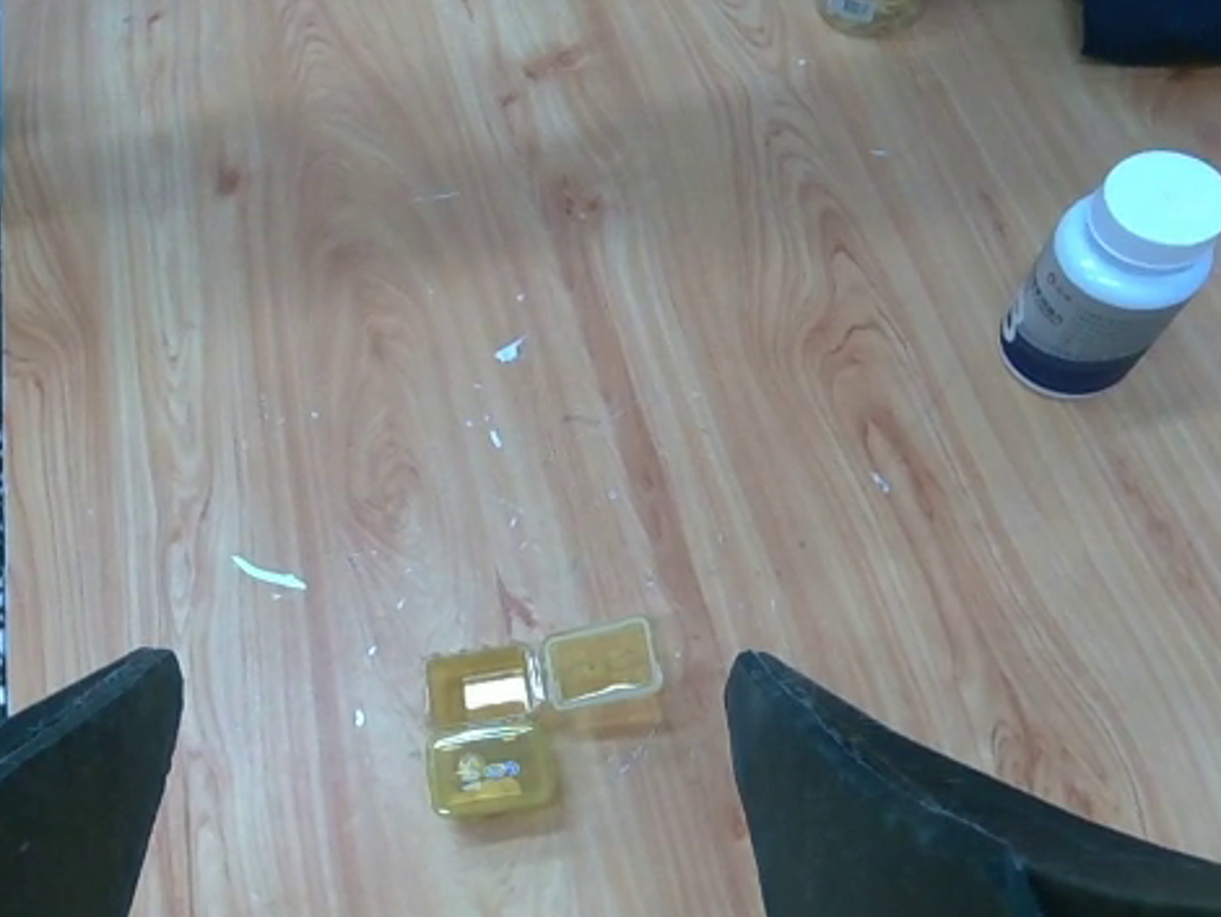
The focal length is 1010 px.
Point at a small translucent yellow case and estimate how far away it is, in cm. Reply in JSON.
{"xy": [492, 762], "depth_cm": 34.1}
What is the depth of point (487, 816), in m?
0.358
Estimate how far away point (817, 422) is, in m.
0.403
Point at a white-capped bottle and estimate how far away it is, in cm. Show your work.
Position in the image: (1128, 255)
Opposite edges: (1057, 224), (1170, 320)
Span in the image = √((1170 − 1057)² + (320 − 224)²) = 148 px
Actual span ≈ 5.0 cm
Depth = focal length × actual span / span in the image = 1010 × 5.0 / 148 = 34.1 cm
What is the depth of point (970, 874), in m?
0.075
